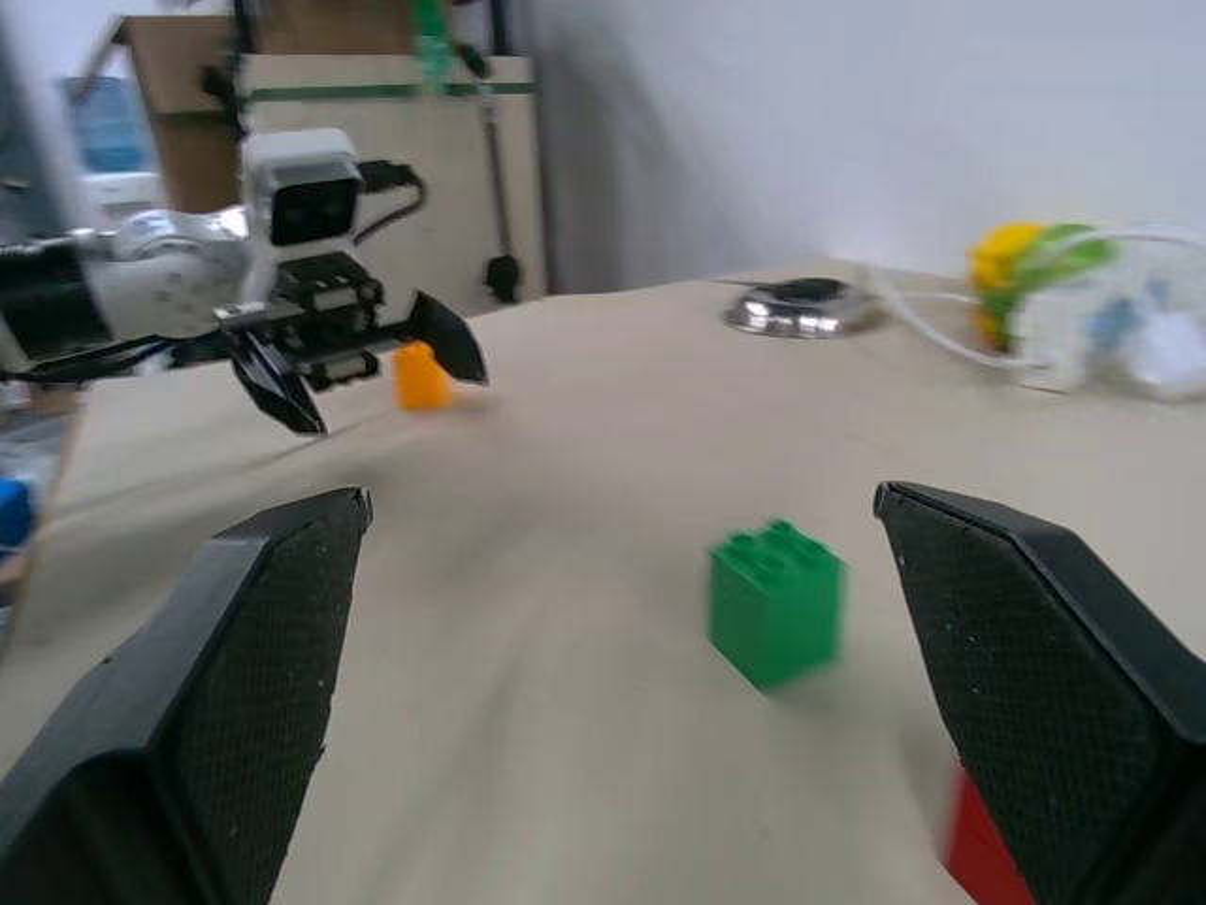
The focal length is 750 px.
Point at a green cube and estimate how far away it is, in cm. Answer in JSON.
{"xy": [777, 579], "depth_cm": 23.1}
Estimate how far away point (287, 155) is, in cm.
32.5
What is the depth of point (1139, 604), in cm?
6.7
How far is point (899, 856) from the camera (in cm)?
18.4
